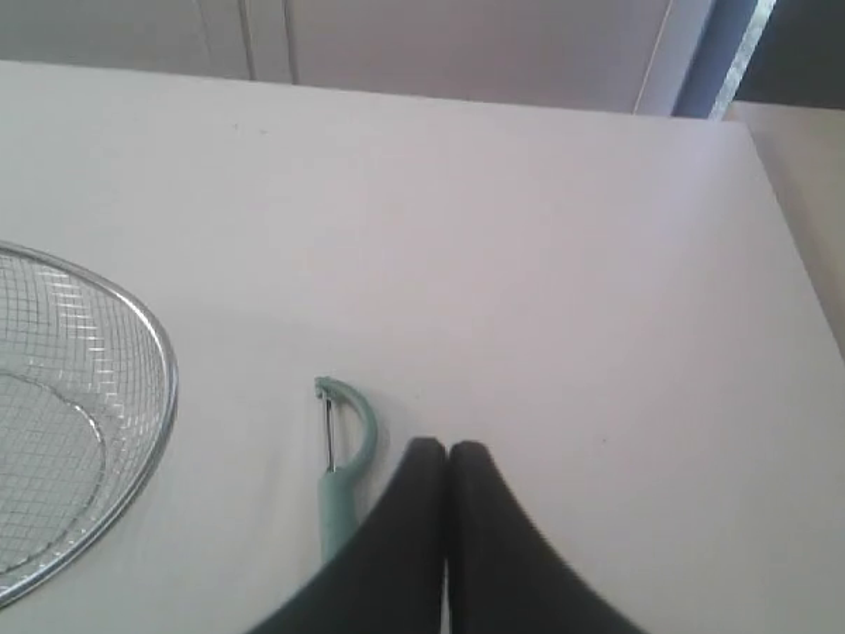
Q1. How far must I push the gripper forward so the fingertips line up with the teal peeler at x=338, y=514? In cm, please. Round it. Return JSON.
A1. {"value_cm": 19}

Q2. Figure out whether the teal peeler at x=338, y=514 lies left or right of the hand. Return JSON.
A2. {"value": "left"}

